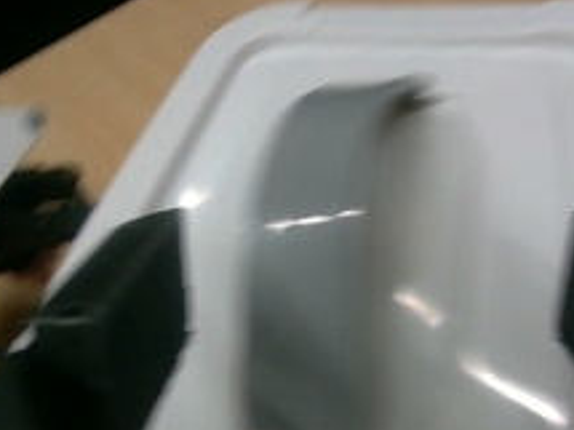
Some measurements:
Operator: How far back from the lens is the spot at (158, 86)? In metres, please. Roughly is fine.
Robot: It's about 0.45m away.
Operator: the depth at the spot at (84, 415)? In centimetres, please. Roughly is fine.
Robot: 7cm.
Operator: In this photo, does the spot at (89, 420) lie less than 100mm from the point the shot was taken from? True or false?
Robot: True
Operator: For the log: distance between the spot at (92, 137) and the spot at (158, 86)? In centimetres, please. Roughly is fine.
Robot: Just about 7cm.
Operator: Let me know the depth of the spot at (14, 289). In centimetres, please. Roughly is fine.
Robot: Depth: 34cm.
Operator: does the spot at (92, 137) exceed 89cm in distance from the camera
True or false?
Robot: False
